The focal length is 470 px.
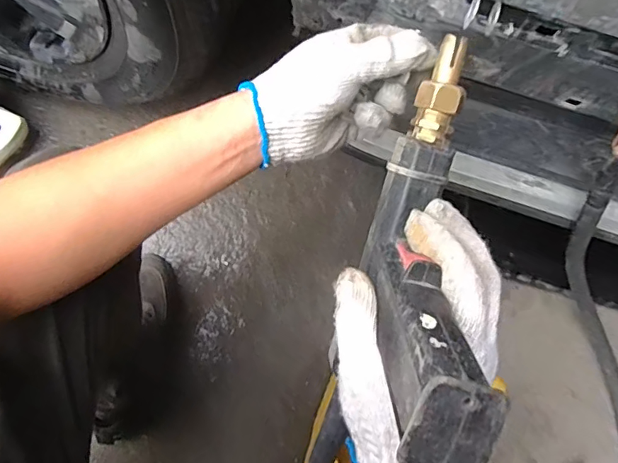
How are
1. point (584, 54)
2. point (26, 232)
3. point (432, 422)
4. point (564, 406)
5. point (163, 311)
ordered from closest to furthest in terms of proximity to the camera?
point (432, 422), point (26, 232), point (584, 54), point (163, 311), point (564, 406)

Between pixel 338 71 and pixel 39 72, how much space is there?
1.903 feet

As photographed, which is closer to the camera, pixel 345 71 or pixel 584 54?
pixel 345 71

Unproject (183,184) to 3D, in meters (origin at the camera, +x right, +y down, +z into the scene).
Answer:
(-0.085, -0.031, 0.308)

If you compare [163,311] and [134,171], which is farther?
[163,311]

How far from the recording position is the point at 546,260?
0.768m

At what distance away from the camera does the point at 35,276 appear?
27.7 centimetres

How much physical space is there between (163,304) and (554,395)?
606 mm

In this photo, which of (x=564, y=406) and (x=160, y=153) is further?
(x=564, y=406)

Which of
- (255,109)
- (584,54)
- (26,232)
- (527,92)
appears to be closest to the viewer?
(26,232)

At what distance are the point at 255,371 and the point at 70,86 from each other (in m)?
0.525

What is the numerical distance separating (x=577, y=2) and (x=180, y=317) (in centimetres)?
63.8

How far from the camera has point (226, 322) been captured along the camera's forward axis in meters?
0.760

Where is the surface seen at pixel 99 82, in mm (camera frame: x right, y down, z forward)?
(-303, -214, 633)

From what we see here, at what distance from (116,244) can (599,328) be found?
758mm

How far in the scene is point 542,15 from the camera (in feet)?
1.128

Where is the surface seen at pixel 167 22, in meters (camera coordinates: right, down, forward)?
(-0.145, -0.213, 0.449)

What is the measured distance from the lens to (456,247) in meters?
0.270

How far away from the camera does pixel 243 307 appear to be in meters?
0.769

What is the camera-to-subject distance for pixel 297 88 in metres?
0.309

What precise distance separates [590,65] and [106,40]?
0.504 meters

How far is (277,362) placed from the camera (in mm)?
769

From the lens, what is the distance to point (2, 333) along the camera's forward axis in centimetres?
31.7
